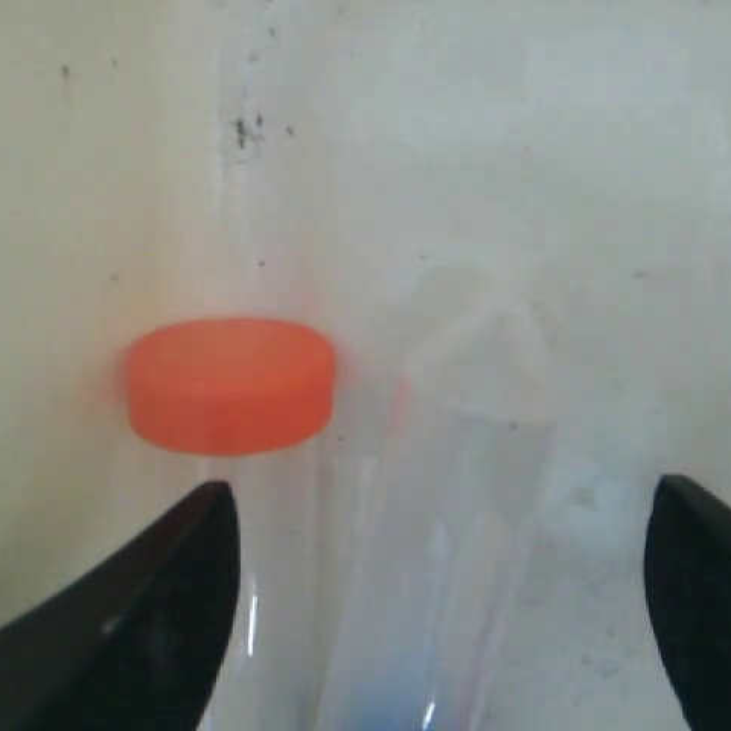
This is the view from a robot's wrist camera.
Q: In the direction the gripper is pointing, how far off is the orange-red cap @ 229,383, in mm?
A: 9 millimetres.
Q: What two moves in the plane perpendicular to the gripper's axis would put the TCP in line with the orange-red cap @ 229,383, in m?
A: Left by 0.034 metres, up by 0.022 metres.
